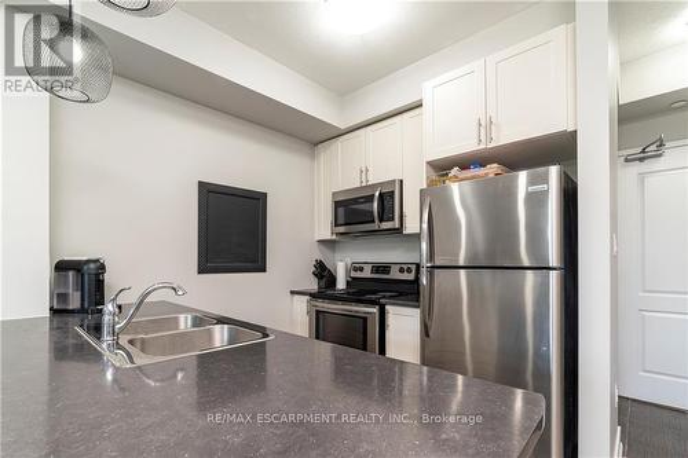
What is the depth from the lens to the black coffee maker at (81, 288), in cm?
176.5
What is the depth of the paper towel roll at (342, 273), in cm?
324.4
